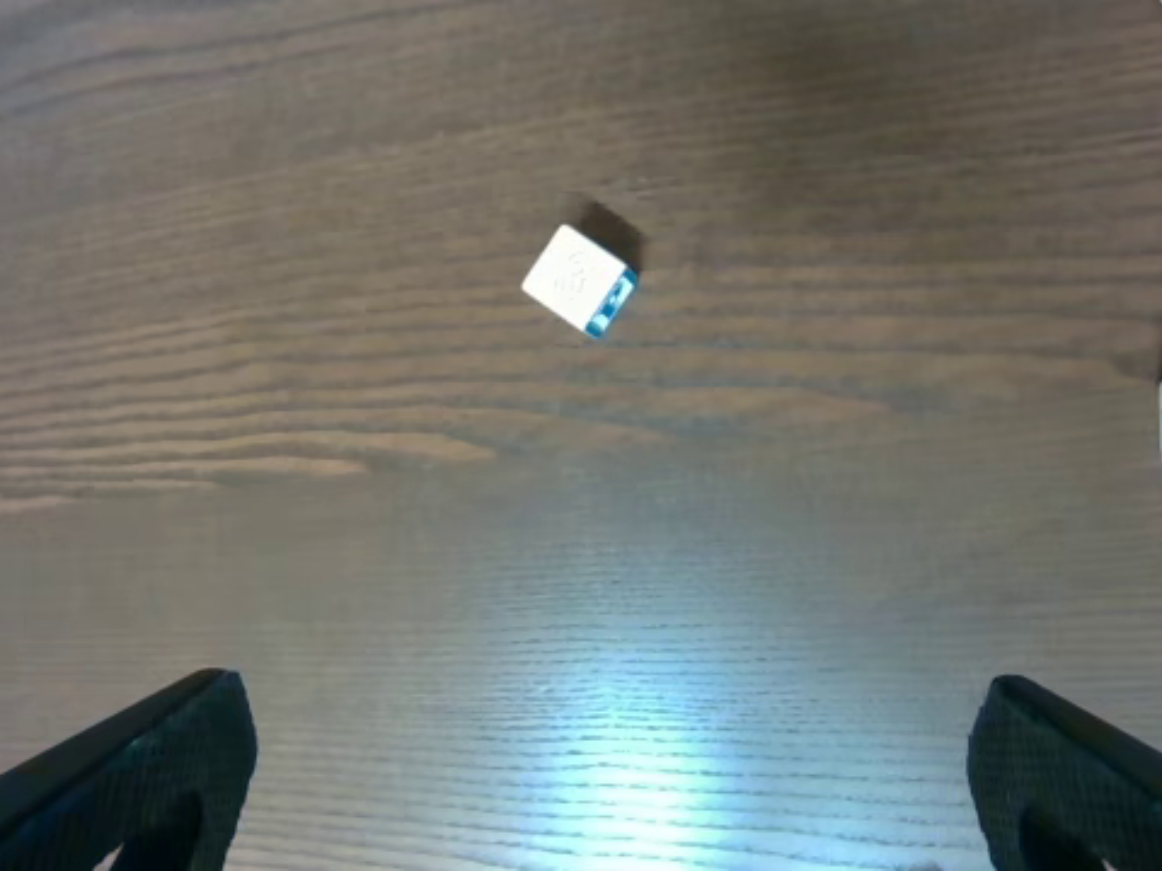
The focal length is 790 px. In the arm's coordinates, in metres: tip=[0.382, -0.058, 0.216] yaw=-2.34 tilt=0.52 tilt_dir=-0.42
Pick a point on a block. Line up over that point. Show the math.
Block: pixel (579, 281)
Where the gripper would land: (709, 538)
Gap right in the image ≈ -0.046 m
Gap up in the image ≈ 0.098 m
Image right, in the arm's axes = (cos(yaw), sin(yaw)) = (cos(-2.34), sin(-2.34)) = (-0.696, -0.718)
Image up, in the arm's axes = (-sin(yaw), cos(yaw)) = (0.718, -0.696)
Move = gap right × image right + gap up × image up = -0.046 × (-0.696, -0.718) + 0.098 × (0.718, -0.696) = (0.102, -0.035) m
Target = tip + move = (0.382, -0.058) + (0.102, -0.035) = (0.484, -0.093) m
Distance to move = √(0.102² + (-0.035)²) = 0.108 m
Lined up to begin with (within 0.02 m)? 0.108 ≥ 0.02, so no
